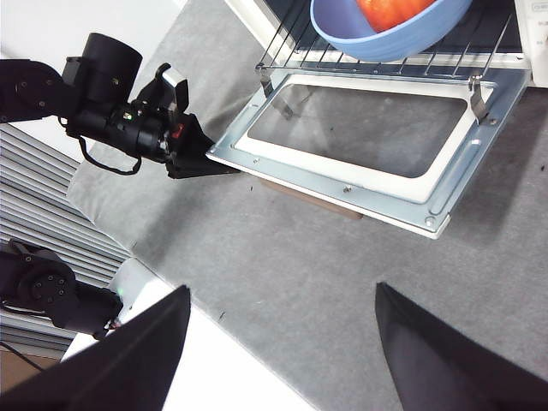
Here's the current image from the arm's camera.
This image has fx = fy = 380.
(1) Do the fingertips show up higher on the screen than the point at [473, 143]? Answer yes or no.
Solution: no
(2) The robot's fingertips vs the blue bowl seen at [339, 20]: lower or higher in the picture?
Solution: lower
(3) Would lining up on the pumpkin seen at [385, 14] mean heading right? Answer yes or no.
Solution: yes
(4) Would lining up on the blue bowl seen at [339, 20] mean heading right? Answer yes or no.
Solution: yes
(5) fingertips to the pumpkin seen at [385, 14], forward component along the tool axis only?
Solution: 24.3 centimeters
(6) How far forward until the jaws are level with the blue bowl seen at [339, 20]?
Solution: 26.9 centimeters
